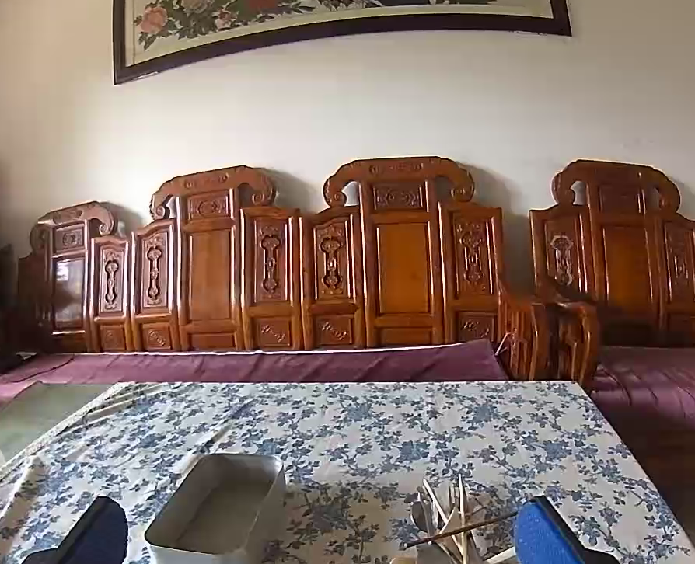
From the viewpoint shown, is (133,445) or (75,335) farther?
(75,335)

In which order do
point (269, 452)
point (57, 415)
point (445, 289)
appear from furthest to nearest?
point (445, 289) > point (57, 415) > point (269, 452)

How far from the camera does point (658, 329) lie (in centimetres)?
144.3

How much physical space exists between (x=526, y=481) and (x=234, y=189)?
1.466 meters

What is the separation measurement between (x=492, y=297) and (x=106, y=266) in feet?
4.974

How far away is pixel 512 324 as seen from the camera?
131.8 centimetres

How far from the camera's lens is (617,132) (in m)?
1.521

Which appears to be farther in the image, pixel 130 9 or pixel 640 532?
pixel 130 9

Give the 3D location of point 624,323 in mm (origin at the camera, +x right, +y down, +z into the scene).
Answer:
(968, 104, 1472)

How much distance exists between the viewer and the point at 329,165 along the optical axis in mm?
1720

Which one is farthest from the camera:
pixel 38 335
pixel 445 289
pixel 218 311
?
pixel 38 335

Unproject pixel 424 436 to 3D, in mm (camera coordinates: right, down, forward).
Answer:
(126, 248, 741)

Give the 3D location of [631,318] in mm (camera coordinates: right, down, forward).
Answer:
(996, 84, 1468)

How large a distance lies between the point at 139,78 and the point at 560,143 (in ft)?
5.464

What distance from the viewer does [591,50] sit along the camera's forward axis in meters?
1.491

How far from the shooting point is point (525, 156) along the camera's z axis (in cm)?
160.1

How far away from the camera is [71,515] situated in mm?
534

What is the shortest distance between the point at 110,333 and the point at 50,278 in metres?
0.456

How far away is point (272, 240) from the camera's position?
1713 millimetres

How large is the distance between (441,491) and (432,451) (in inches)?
4.32

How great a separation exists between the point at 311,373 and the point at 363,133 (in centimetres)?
88.2

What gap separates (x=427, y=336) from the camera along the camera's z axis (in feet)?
5.240
